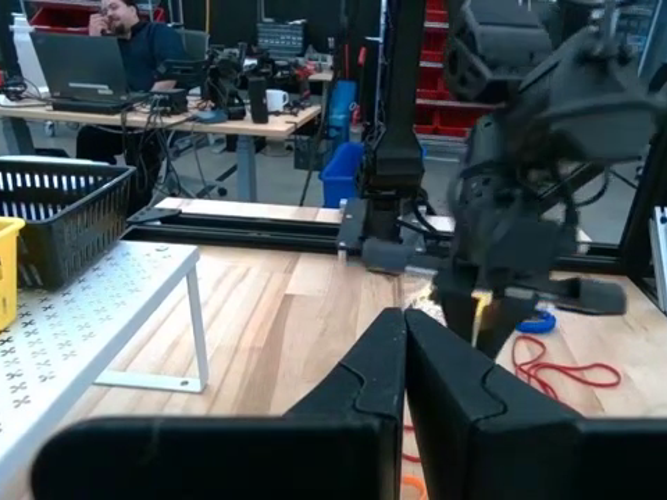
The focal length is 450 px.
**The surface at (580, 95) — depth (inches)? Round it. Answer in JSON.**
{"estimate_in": 9}

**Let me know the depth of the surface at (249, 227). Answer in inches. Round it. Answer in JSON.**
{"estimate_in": 28}

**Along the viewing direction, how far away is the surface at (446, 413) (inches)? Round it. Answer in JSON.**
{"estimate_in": 3}

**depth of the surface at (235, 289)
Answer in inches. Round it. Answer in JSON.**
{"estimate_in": 22}

